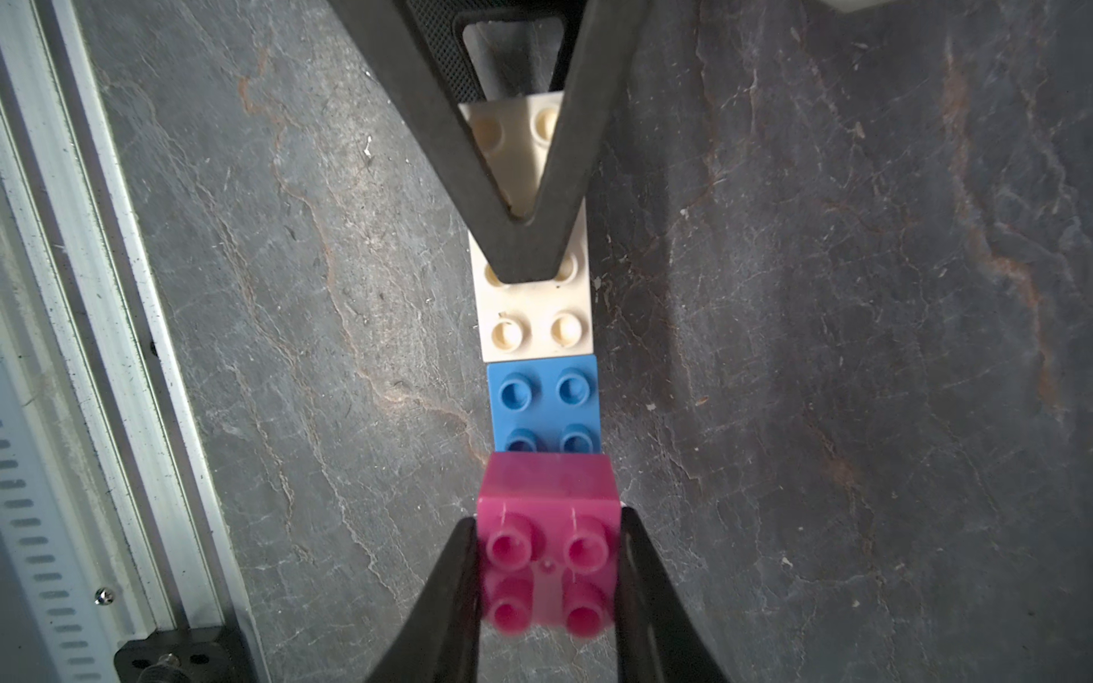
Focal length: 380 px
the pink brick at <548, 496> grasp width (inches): 1.1
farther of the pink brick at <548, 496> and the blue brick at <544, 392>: blue brick
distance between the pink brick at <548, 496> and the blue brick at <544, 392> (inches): 1.1
